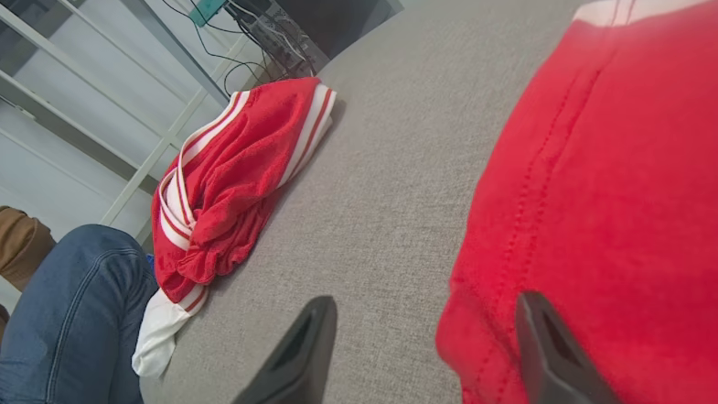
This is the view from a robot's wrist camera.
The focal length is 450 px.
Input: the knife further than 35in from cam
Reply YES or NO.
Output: Can't see any knife
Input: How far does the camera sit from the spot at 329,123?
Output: 15.2in
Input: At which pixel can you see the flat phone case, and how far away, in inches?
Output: Not found
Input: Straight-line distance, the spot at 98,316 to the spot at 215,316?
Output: 19.5in
